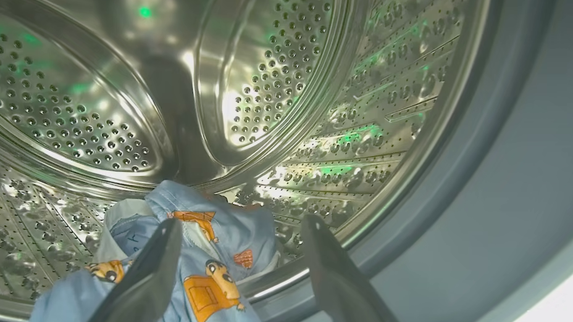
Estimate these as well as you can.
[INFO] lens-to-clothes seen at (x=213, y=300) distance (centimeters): 16.9
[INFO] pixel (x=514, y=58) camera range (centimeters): 12.2
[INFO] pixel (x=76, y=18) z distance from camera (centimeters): 29.2
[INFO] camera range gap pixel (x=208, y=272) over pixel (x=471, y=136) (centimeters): 4.0
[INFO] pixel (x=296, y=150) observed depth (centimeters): 41.1
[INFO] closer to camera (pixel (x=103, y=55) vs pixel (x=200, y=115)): pixel (x=103, y=55)
